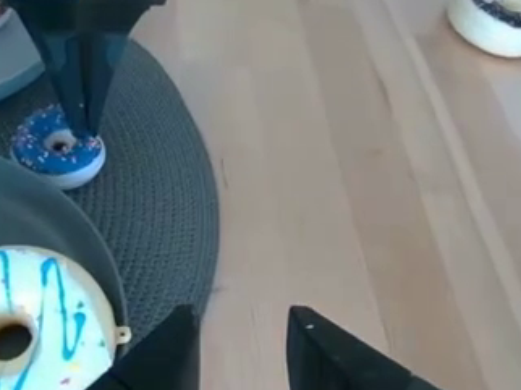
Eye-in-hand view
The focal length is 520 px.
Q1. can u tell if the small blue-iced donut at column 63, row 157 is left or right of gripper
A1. left

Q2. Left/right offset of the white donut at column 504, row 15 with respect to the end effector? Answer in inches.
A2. right by 8.7

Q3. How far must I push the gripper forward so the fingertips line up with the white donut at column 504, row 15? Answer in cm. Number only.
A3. 33.5

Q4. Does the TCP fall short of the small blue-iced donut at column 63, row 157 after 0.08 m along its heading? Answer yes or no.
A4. yes

